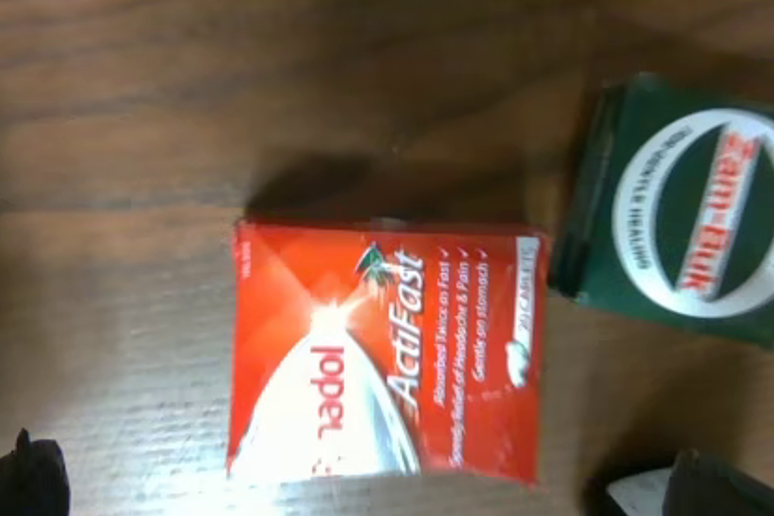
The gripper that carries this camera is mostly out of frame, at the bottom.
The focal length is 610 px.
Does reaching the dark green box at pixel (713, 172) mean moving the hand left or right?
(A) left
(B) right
B
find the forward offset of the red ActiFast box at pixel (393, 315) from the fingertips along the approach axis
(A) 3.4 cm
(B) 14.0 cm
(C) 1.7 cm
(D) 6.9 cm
D
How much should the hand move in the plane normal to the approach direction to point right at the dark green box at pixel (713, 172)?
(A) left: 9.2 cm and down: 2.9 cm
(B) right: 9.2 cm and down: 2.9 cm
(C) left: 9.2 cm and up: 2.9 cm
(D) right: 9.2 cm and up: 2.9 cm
D
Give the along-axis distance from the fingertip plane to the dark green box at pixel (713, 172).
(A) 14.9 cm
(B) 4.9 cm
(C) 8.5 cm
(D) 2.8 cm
C
